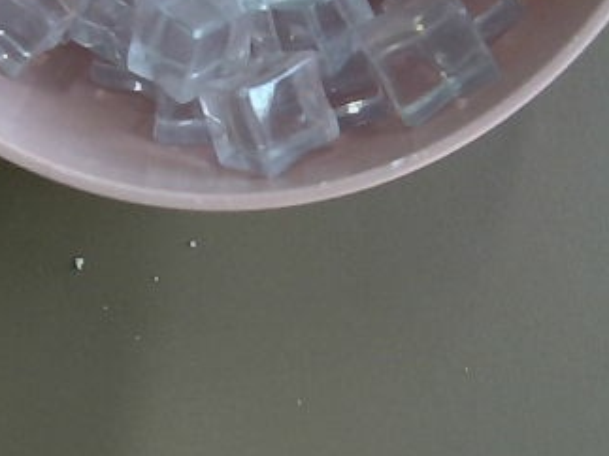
So how far away from us is point (560, 428) in this picture? Give it in mm. A rough figure will do.
Answer: 293
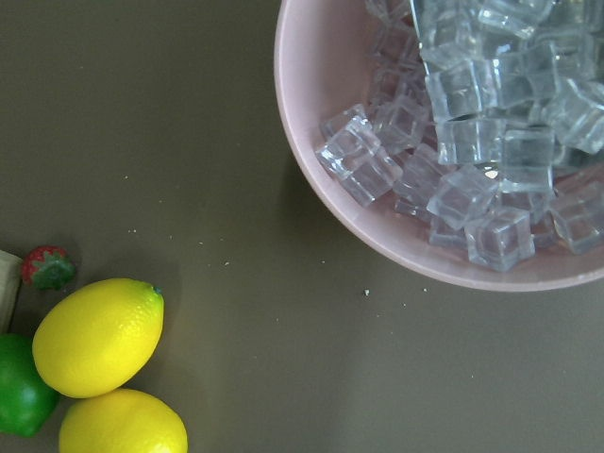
So how far away from us is point (424, 201) in this picture? Give it in mm. A rough figure will do.
Answer: 227
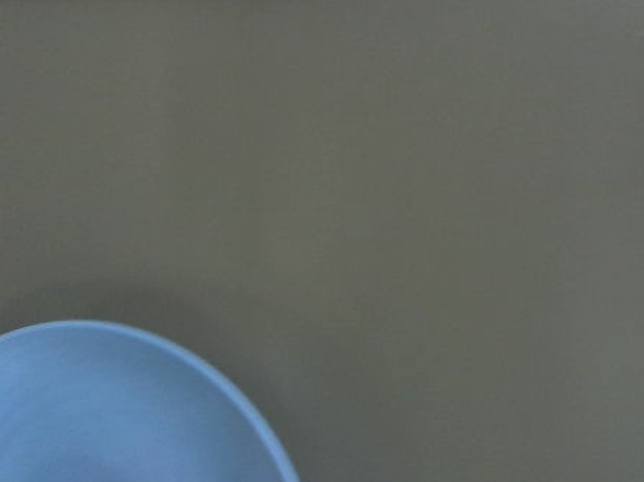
So how far away from us is point (431, 275) in this picture? Give it in mm. A rough figure will do.
Answer: 288
